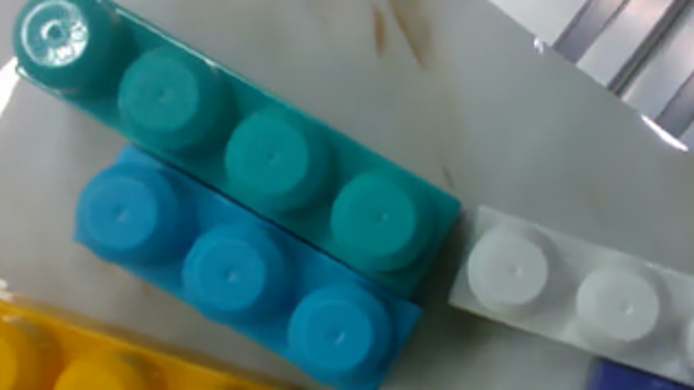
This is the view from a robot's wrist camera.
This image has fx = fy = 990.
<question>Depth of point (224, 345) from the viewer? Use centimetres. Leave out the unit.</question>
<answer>31.3</answer>
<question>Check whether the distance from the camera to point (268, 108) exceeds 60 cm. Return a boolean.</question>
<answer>false</answer>
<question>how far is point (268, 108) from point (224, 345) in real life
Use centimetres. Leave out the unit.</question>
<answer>8.1</answer>
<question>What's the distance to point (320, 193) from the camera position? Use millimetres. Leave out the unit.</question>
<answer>267</answer>
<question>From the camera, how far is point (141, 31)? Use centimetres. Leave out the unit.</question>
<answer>27.9</answer>
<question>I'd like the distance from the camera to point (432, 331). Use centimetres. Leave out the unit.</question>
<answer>30.7</answer>
